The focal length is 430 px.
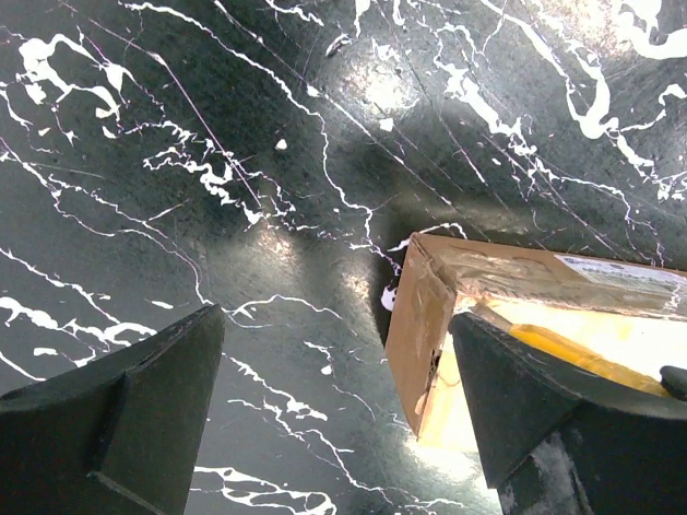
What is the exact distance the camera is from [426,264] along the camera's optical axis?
0.603 ft

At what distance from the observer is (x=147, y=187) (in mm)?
197

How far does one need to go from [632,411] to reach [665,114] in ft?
0.677

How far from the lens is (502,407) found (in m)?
0.103

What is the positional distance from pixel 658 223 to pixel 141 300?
276mm

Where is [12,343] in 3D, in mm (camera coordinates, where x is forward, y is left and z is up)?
(220, 173, -45)

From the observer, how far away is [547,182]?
213mm

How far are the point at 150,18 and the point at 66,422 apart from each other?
0.168 m

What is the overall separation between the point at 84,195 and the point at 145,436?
0.486 feet

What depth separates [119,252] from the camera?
20.7 cm

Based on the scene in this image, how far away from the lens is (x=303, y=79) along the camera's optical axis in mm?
186

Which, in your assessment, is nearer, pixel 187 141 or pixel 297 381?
pixel 187 141

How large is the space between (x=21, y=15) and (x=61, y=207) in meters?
0.077

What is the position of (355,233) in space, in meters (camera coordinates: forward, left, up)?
(0.214, -0.006, 0.012)

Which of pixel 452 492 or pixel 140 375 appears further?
pixel 452 492

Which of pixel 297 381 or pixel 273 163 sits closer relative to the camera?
pixel 273 163

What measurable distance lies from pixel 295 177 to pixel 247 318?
0.080 meters

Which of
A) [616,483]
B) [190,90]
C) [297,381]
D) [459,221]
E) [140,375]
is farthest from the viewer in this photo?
[297,381]

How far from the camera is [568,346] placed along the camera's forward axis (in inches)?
5.30

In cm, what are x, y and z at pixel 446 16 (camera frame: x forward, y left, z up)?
(18.1, -4.4, 10.3)

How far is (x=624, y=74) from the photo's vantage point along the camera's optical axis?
0.644 ft

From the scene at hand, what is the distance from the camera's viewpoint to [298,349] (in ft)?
0.774

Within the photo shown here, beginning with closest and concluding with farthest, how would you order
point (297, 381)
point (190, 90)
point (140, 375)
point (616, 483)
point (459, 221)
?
point (616, 483)
point (140, 375)
point (190, 90)
point (459, 221)
point (297, 381)
